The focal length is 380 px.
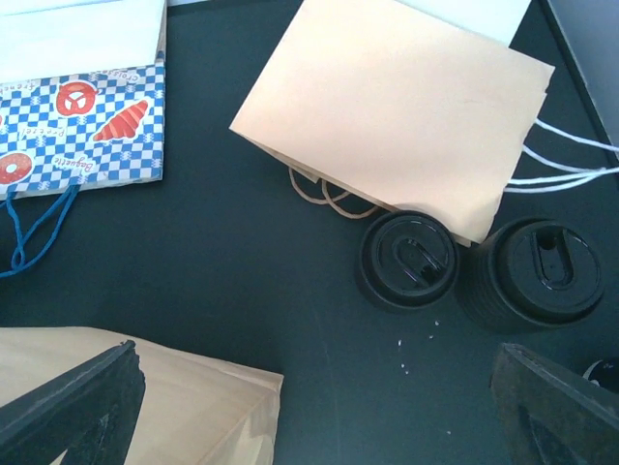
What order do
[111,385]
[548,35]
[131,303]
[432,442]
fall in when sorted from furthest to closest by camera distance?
[548,35] > [131,303] > [432,442] > [111,385]

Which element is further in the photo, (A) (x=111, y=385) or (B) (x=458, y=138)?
(B) (x=458, y=138)

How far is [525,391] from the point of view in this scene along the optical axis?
0.079 meters

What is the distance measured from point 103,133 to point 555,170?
0.509 metres

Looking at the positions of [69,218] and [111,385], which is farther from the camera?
[69,218]

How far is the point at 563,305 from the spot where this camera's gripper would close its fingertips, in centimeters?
25.3

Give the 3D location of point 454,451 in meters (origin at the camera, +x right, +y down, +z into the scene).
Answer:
(0.130, 0.192, 0.329)

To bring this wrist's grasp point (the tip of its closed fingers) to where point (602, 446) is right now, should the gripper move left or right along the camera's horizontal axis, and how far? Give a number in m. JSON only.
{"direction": "right", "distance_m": 0.044}

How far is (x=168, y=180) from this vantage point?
1.393ft

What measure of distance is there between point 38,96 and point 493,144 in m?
0.521

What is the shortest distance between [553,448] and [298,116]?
347 millimetres

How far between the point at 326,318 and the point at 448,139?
212 mm

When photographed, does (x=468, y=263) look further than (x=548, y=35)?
No

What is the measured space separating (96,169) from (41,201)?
0.075 meters

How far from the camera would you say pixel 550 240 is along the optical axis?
0.288 meters

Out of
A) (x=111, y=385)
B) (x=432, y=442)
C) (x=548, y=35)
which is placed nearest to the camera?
(x=111, y=385)

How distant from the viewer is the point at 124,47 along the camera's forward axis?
1.488 ft

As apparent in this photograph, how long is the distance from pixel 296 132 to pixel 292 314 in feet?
0.589

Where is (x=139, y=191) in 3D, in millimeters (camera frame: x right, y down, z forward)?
(-186, -47, 422)

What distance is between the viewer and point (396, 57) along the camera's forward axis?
38.9 centimetres

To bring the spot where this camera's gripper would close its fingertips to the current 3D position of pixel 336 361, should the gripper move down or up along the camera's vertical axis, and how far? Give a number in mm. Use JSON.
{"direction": "down", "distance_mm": 87}

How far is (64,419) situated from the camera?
67mm

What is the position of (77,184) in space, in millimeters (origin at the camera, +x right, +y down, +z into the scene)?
(-252, -54, 416)

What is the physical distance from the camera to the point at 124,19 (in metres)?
0.480

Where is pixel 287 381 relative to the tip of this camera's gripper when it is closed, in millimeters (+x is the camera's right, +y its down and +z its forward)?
(-20, 105, 258)

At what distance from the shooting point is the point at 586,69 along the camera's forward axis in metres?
0.480

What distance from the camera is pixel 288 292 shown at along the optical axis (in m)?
0.379
